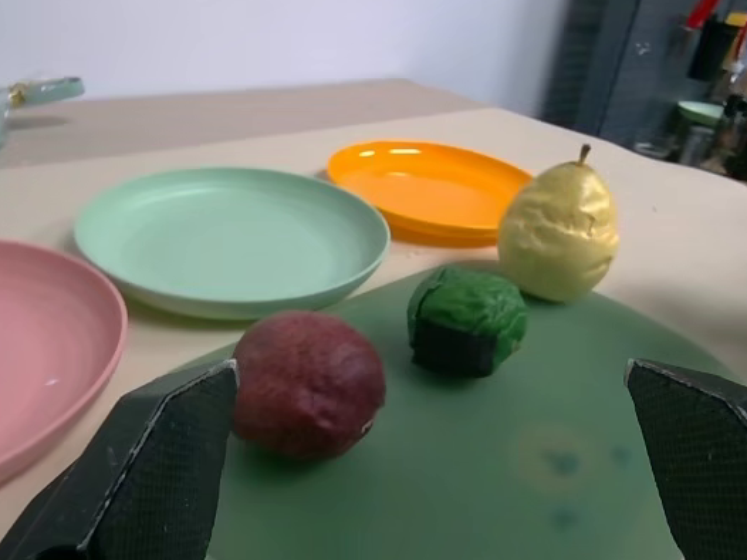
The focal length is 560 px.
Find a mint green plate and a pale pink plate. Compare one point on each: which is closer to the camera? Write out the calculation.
Mint green plate: at (209, 242), depth ≈ 37.5 cm
Pale pink plate: at (27, 324), depth ≈ 27.5 cm
Depths: 27.5 < 37.5
Closer: pale pink plate
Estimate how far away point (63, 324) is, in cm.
27.7
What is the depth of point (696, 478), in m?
0.081
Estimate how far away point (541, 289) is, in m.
0.352
